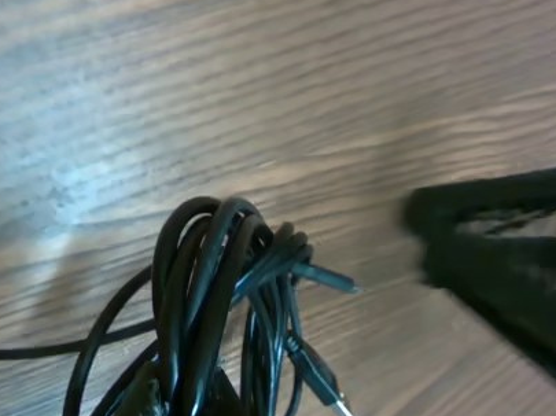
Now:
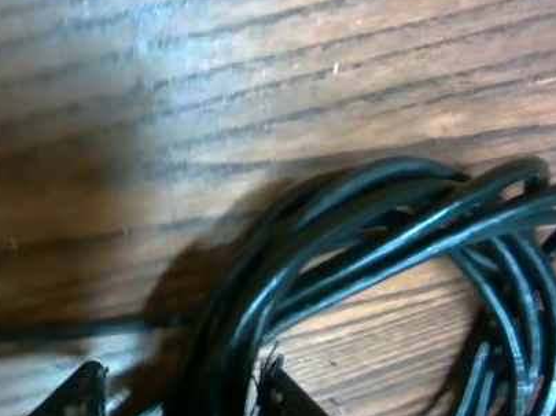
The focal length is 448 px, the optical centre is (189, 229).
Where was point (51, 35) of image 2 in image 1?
[15, 172]
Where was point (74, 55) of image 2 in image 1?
[26, 179]
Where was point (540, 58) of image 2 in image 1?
[257, 155]
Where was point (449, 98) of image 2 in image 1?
[213, 178]
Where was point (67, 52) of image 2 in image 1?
[22, 178]
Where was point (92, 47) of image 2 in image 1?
[33, 175]
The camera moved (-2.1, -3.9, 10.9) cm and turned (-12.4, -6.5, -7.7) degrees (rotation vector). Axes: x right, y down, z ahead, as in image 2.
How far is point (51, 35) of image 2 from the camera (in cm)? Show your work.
In image 1: (15, 172)
Lens distortion: small
With the camera's turn undone = (15, 172) rotated by (12.4, 6.5, 7.7) degrees = (79, 53)
Parallax in x = 79 - 51 = 28 px
Pixels from centre = 79 - 189 = -110 px
Depth = (focal length · move right - pixels from centre · move ahead) / parallax = (448 · (-2.1) - (-110) · 10.9) / 28 = (-940.8 - (-1199)) / 28 = 258.2 / 28 = 9.2 cm
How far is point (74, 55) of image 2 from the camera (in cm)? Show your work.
In image 1: (26, 179)
Lens distortion: small
With the camera's turn undone = (26, 179) rotated by (12.4, 6.5, 7.7) degrees = (89, 62)
Parallax in x = 89 - 74 = 15 px
Pixels from centre = 89 - 189 = -100 px
Depth = (focal length · move right - pixels from centre · move ahead) / parallax = (448 · (-2.1) - (-100) · 10.9) / 15 = (-940.8 - (-1090)) / 15 = 149.2 / 15 = 9.9 cm
